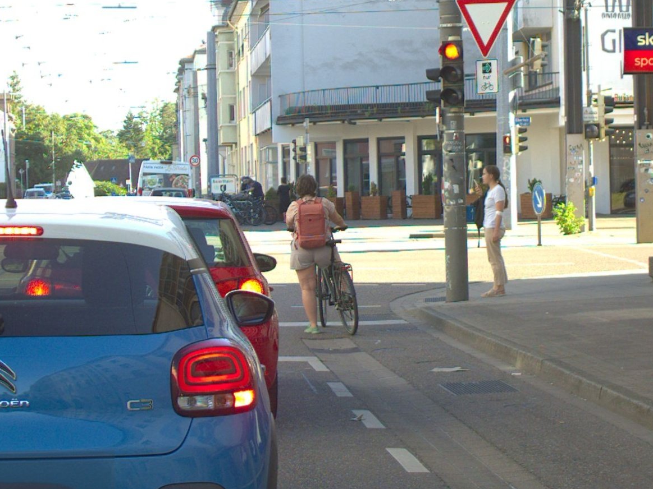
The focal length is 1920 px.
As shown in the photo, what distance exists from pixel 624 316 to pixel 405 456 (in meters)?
8.36

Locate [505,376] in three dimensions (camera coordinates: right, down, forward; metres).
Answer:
(1.43, 1.05, 15.52)

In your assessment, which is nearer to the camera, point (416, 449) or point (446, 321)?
point (416, 449)

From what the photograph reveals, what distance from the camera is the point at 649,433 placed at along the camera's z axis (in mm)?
11808

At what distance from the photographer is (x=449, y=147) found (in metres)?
70.2

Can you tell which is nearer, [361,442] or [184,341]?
[184,341]

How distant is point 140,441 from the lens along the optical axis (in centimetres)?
563

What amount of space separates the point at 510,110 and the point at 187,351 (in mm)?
59632

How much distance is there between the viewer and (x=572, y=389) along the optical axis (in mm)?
14449

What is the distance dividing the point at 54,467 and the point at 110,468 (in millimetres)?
164

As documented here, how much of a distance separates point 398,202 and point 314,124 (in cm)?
781

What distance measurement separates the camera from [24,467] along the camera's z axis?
18.2 ft

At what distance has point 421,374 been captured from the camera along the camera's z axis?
52.6 ft

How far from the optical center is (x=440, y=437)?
12.1 metres

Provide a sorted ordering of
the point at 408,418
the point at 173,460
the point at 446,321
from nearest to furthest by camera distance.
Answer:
1. the point at 173,460
2. the point at 408,418
3. the point at 446,321

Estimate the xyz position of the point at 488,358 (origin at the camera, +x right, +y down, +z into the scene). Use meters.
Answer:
(1.44, 1.00, 17.14)

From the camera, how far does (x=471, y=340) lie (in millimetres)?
19129

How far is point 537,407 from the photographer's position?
13.2m

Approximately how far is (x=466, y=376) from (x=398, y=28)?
59.2 m

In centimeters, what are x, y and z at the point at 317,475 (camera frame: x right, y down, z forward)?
(-5, 124, 1039)

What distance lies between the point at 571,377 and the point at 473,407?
1.26 m

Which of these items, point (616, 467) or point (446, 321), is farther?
point (446, 321)

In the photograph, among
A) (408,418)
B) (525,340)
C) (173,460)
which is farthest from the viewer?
(525,340)
